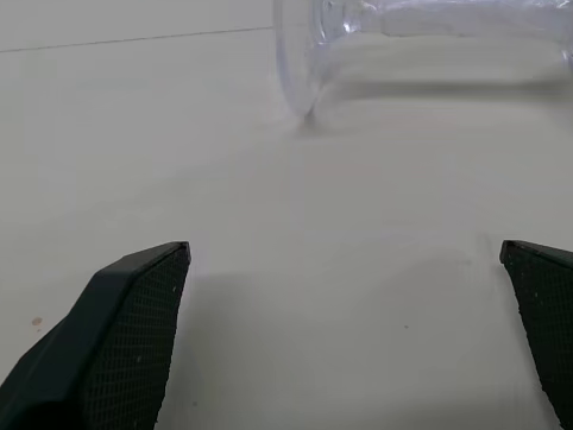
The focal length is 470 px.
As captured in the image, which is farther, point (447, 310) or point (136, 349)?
point (447, 310)

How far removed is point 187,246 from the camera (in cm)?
9.3

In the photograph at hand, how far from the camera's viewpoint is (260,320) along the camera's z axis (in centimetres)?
10.2

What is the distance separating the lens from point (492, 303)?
0.10 metres

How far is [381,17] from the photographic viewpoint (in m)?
0.15

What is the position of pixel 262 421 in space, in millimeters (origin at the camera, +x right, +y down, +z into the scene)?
(-5, 38, 88)

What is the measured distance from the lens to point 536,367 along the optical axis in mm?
86

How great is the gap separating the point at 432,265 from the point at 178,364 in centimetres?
6.0

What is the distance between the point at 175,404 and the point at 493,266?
2.95 inches

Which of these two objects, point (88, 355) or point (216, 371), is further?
point (216, 371)

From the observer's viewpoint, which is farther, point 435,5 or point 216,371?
point 435,5

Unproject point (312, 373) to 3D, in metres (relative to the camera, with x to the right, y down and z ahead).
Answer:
(0.005, 0.032, 0.095)

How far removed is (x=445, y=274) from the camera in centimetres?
10.7

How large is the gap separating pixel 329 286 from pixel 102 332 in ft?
0.18

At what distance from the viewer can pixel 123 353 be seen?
67 mm

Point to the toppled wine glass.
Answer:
(459, 23)

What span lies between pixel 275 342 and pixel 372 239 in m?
0.04

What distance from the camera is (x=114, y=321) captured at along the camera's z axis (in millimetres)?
66
